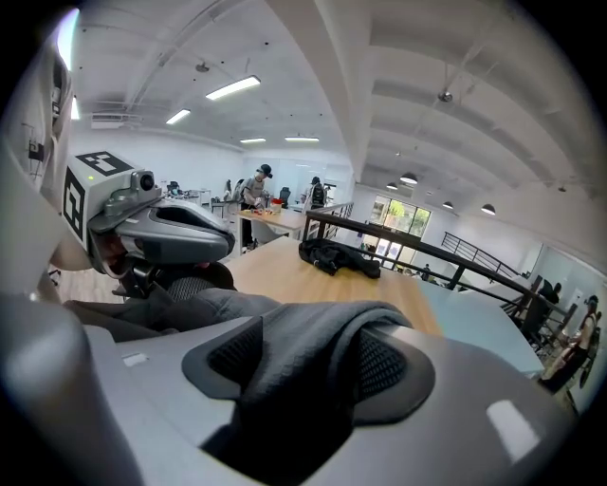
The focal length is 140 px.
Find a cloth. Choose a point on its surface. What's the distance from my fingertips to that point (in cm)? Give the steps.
Where the fingertips would meet: pixel (294, 311), depth ≈ 10.7 cm
Cloth: pixel (327, 255), depth ≈ 89.9 cm
Forward = object depth − fingertip depth = 89.9 − 10.7 = 79.2 cm
Right of the fingertips ≈ 16.3 cm
Down from the fingertips ≈ 2.4 cm
Distance = √(forward² + right² + down²) = √(79.2² + 16.3² + 2.4²) = 80.9 cm
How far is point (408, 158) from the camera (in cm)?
409.1
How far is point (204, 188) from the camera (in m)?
5.00
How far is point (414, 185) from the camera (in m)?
5.08
